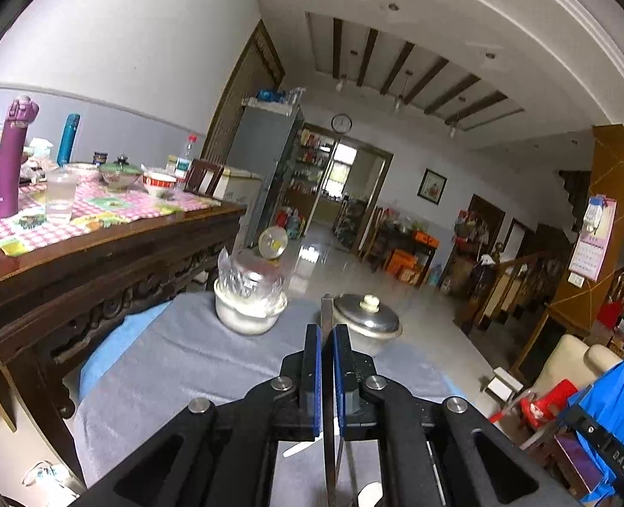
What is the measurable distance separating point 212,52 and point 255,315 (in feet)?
7.396

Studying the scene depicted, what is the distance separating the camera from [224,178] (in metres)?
1.658

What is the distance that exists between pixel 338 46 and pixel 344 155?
2.414m

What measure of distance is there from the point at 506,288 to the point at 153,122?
404.0 centimetres

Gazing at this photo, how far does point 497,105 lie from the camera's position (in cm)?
223.4

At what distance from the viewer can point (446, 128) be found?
12.203ft

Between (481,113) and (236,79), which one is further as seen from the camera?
(481,113)

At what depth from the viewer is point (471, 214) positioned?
4535 mm

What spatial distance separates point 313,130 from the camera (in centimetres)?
443.4

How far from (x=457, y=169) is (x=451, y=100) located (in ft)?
6.195

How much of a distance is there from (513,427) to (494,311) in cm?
191.4

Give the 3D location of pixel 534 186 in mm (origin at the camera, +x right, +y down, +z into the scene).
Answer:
(4772, -1524, 4031)

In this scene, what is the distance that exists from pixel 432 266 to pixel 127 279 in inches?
200.82

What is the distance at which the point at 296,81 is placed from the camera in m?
3.767

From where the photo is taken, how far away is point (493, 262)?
8.643ft

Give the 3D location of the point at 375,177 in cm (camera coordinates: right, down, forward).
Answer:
(119.1, -144.0, 471.5)

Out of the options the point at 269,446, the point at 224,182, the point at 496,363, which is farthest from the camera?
the point at 496,363

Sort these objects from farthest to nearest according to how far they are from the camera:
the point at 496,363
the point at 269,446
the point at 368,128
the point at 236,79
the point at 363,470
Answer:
the point at 368,128, the point at 236,79, the point at 496,363, the point at 363,470, the point at 269,446

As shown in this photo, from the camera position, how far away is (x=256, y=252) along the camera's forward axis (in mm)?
2901

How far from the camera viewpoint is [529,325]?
7.541 ft

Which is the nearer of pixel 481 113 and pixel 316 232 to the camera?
pixel 481 113

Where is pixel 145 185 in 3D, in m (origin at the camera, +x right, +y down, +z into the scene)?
(-0.515, -0.212, 0.678)

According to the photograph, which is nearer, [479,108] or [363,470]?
[363,470]
